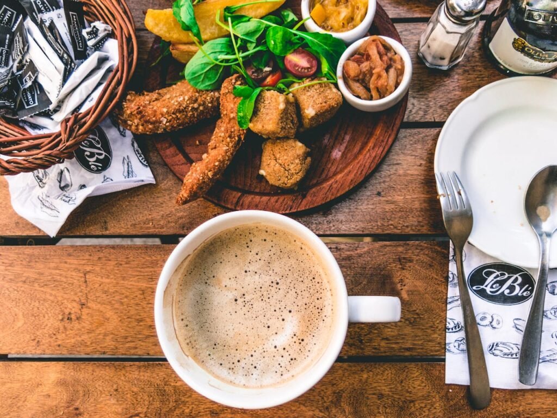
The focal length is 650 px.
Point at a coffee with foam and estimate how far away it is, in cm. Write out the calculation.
Position in the image: (253, 306)
Edges: (208, 239), (300, 374)
Span in the image = sqrt((300 - 208)^2 + (374 - 239)^2) = 163 px
Physical span ≈ 11.5 cm
Depth = focal length * physical span / span in the image = 650 * 11.5 / 163 = 45.9 cm
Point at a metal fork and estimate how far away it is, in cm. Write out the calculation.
Position in the image: (458, 238)
Edges: (450, 171), (482, 407)
Span in the image = sqrt((482 - 450)^2 + (407 - 171)^2) = 238 px
Physical span ≈ 18.0 cm
Depth = focal length * physical span / span in the image = 650 * 18.0 / 238 = 49.2 cm
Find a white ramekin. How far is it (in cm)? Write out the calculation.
Position in the image: (384, 100)
Edges: (342, 95), (412, 62)
Span in the image = sqrt((412 - 342)^2 + (95 - 62)^2) = 77 px
Physical span ≈ 5.8 cm
Depth = focal length * physical span / span in the image = 650 * 5.8 / 77 = 49.0 cm
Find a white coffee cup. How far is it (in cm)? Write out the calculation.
Position in the image: (297, 383)
Edges: (155, 323), (398, 309)
Span in the image = sqrt((398 - 155)^2 + (323 - 309)^2) = 243 px
Physical span ≈ 16.4 cm
Depth = focal length * physical span / span in the image = 650 * 16.4 / 243 = 43.9 cm
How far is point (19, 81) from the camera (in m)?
0.506
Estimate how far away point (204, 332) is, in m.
0.460
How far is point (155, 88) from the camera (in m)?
0.534
